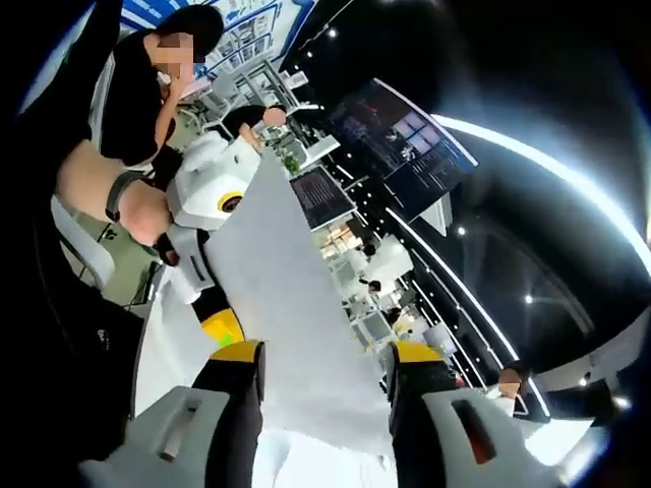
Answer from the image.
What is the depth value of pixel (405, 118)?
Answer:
66.3 centimeters
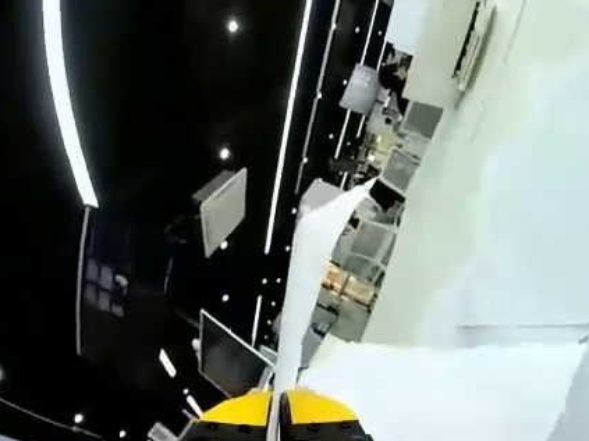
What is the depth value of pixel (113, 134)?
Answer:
205.6 centimeters
